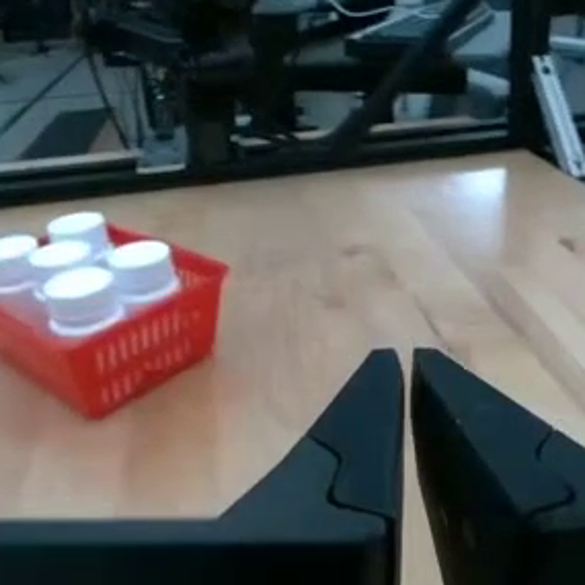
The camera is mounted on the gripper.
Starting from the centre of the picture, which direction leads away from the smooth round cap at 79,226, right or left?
Right.
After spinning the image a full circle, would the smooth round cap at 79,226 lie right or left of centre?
Left.
